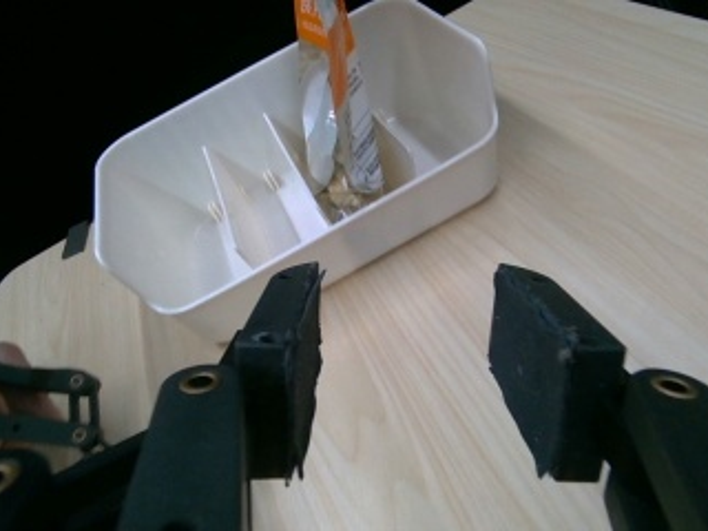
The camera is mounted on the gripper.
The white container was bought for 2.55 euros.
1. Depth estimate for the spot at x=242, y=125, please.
It's roughly 348 mm from the lens.
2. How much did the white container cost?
2.55 euros
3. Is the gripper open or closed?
It is open.
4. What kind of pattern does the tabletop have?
The tabletop has a pale wood-grain pattern.
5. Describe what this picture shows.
A black gripper is held over a light wooden table, facing a white compartmented container with an orange and clear packet standing in it.
